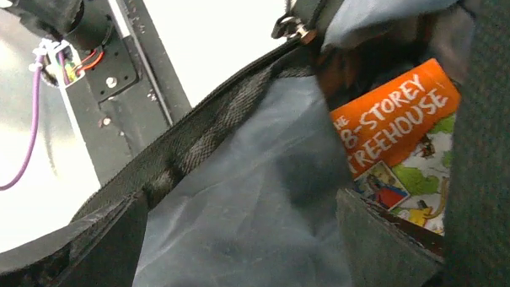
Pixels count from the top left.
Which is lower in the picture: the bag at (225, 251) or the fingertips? the bag at (225, 251)
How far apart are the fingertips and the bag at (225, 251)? 85 millimeters
